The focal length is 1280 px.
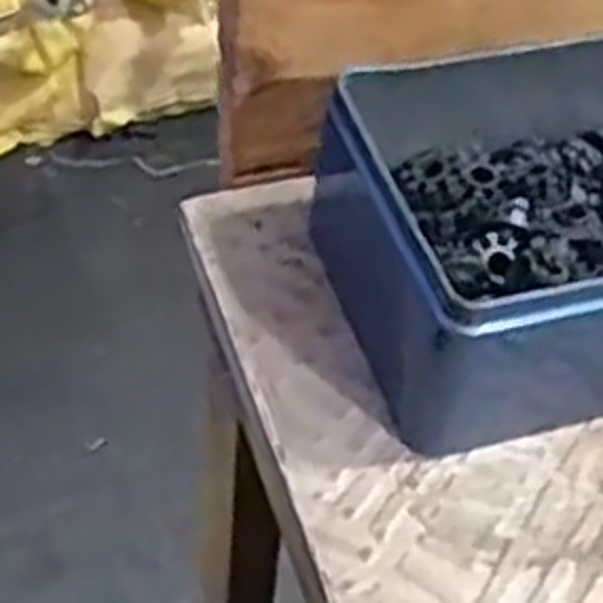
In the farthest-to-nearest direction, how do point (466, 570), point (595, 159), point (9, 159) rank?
point (9, 159)
point (595, 159)
point (466, 570)

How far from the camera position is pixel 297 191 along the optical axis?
0.420 m

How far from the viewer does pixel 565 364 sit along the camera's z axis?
0.376 m

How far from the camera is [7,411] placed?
1271 mm

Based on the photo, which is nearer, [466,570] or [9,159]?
[466,570]

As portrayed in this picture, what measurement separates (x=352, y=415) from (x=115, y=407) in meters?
0.933

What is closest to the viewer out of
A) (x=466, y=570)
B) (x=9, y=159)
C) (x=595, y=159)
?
(x=466, y=570)

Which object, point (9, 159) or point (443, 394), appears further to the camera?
point (9, 159)

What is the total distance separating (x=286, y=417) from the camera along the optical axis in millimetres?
362

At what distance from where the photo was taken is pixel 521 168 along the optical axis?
40.2 centimetres

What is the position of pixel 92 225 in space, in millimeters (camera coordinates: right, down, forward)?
(-221, -81, 1364)

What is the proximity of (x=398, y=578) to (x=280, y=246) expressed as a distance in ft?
0.381

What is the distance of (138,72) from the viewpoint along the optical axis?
58.38 inches

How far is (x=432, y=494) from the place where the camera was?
351 mm

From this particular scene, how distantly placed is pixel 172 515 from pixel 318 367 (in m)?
0.861

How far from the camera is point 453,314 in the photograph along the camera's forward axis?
0.314m

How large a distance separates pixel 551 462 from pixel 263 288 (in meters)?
0.099

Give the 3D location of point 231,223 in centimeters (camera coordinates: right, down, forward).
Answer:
(-2.2, -2.5, 40.9)

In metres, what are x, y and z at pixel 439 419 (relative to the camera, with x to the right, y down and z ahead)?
(0.038, 0.032, 0.360)

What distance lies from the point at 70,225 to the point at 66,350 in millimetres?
142

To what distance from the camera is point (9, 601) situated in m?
1.166

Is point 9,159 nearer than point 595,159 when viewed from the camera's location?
No

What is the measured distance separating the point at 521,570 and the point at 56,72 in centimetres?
121.1
